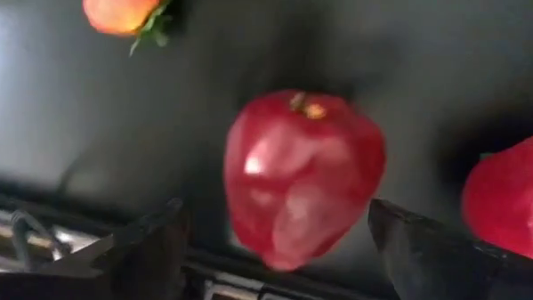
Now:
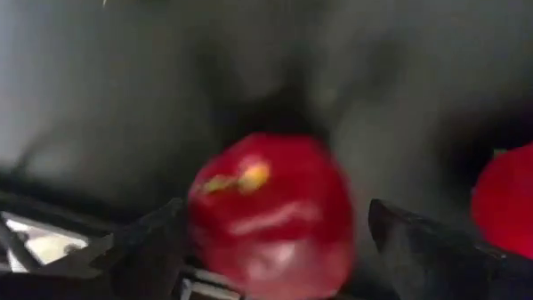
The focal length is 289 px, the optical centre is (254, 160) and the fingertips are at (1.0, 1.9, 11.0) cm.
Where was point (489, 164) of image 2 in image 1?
[476, 166]
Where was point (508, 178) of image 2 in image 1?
[491, 179]
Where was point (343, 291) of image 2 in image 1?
[352, 288]
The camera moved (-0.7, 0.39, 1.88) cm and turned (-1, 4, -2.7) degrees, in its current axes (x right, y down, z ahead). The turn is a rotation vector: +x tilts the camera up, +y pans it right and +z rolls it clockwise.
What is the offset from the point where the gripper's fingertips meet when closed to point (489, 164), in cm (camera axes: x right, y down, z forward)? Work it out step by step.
In image 1: (476, 166)
Lens distortion: small
With the camera's turn undone = (476, 166) rotated by (1, -4, 2.7) degrees = (445, 170)
Shift in x = 445 - 489 = -44 px
Pixels from centre = 445 - 254 = 191 px
Depth = (focal length × move right - pixels from centre × move ahead) / shift = (289 × (-0.7) - 191 × 1.88) / (-44) = (-202.3 - 359.08) / (-44) = -561.38 / (-44) = 12.8 cm
Right of the camera ≈ 10.6 cm
Down from the camera ≈ 0.2 cm
Offset = (right, down, depth) - fingertips = (10.6, 0.2, 12.8) - (1.0, 1.9, 11.0) = (9.6, -1.7, 1.8) cm
Would closing now pinch that exact spot? no
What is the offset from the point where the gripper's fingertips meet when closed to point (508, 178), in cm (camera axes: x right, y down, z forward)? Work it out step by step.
In image 1: (491, 179)
Lens distortion: small
With the camera's turn undone = (491, 179) rotated by (1, -4, 2.7) degrees = (458, 183)
Shift in x = 458 - 508 = -50 px
Pixels from centre = 458 - 254 = 204 px
Depth = (focal length × move right - pixels from centre × move ahead) / shift = (289 × (-0.7) - 204 × 1.88) / (-50) = (-202.3 - 383.52) / (-50) = -585.82 / (-50) = 11.7 cm
Right of the camera = (x - centre x) × depth / focal length = (508 - 254) × 11.7 / 289 = 10.3 cm
Down from the camera = (y - centre y) × depth / focal length = (178 - 160) × 11.7 / 289 = 0.7 cm
Offset = (right, down, depth) - fingertips = (10.3, 0.7, 11.7) - (1.0, 1.9, 11.0) = (9.3, -1.2, 0.7) cm
Would closing now pinch that exact spot? no
